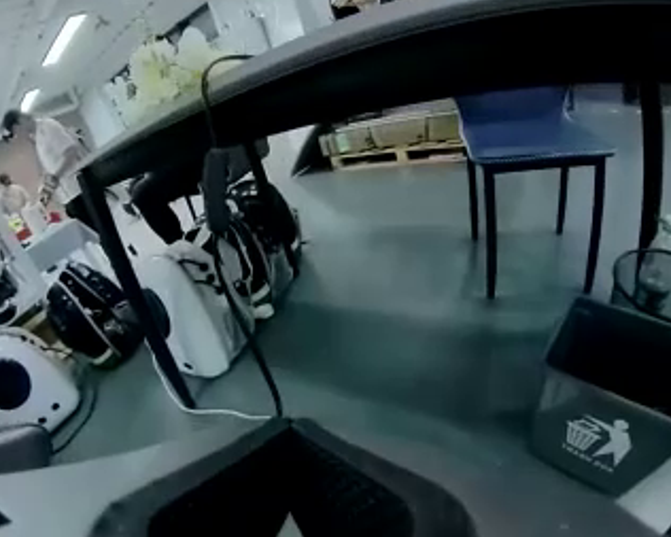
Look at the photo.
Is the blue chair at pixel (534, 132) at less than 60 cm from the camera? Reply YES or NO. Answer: NO
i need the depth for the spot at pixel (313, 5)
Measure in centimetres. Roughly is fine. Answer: About 272 cm
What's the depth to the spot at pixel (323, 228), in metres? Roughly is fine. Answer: About 1.67 m
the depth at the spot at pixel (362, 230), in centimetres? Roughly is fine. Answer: About 155 cm
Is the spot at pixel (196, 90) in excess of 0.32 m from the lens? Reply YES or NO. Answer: NO
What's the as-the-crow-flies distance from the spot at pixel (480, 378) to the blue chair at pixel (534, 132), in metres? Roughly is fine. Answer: About 0.74 m
